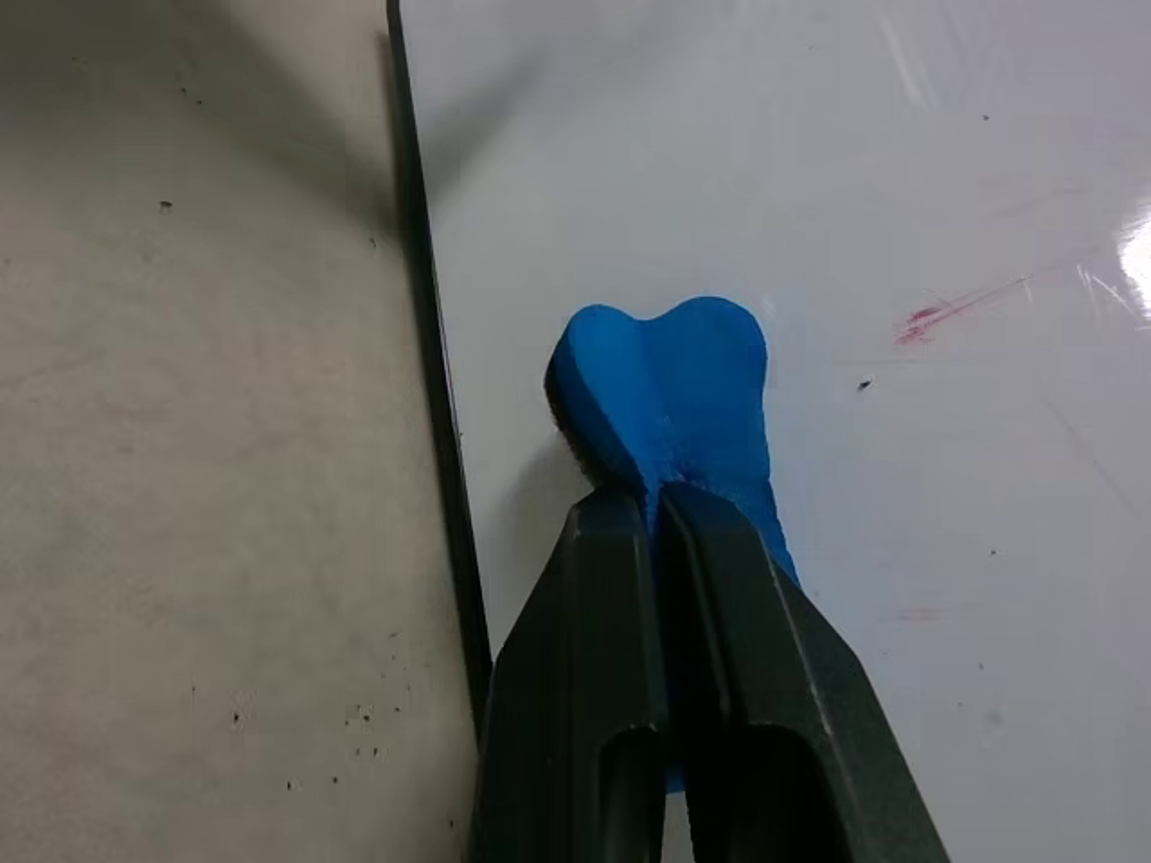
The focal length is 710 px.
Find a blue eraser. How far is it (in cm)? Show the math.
Position in the image: (669, 405)
Edge pixels: (587, 459), (765, 434)
Apparent size = sqrt((765 - 587)^2 + (459 - 434)^2) = 180 px
Actual size ≈ 2.7 cm
Depth = focal length * actual size / apparent size = 710 * 2.7 / 180 = 10.7 cm
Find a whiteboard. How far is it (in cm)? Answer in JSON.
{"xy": [864, 200], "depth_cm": 11.7}
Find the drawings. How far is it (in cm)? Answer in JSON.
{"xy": [963, 311], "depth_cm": 10.7}
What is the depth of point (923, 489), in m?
0.10
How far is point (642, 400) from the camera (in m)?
0.11
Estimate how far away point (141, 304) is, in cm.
11.5
